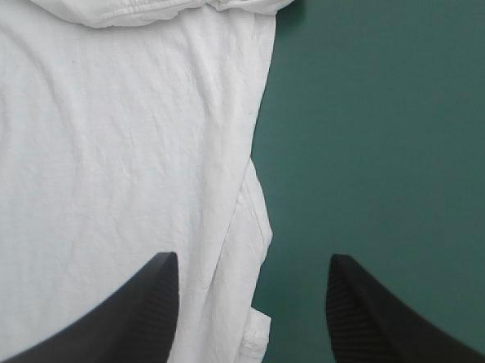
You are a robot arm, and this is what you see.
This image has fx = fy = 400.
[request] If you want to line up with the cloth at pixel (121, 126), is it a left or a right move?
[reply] left
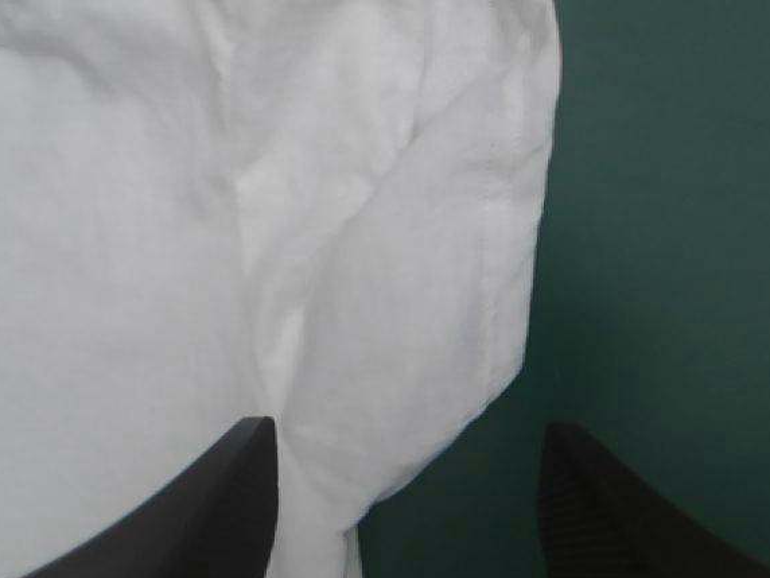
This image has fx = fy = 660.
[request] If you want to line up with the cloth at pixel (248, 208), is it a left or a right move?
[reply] left
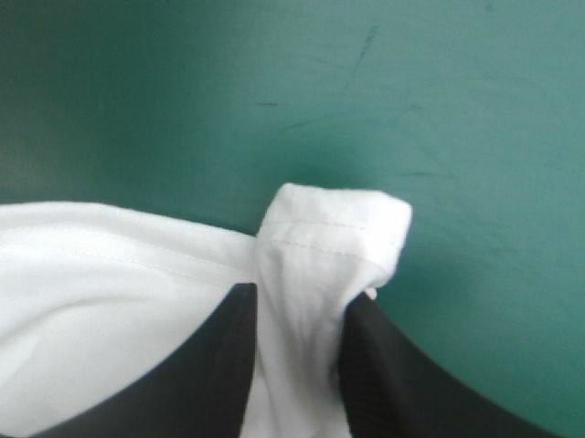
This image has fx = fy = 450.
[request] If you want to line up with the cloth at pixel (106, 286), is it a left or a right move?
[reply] left
